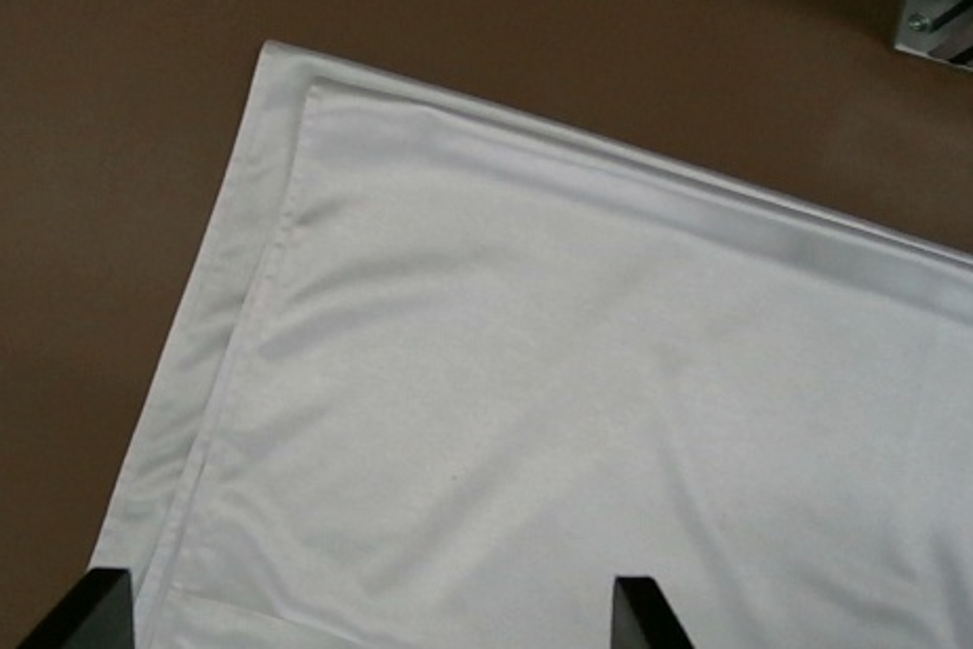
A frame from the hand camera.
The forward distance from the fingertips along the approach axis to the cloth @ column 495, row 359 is 37.6 cm.
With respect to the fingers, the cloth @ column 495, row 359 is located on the right.
